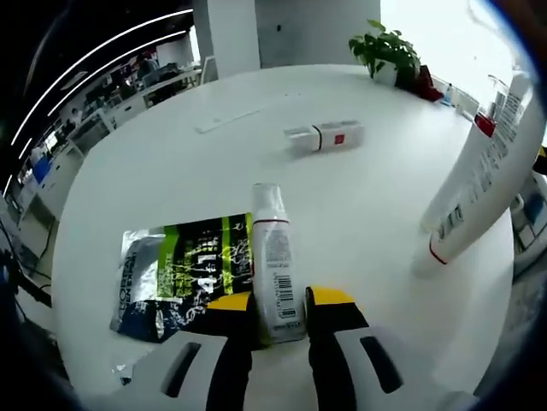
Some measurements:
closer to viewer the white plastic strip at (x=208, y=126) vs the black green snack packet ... The black green snack packet
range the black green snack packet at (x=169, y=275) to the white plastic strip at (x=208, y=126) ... 11.4 inches
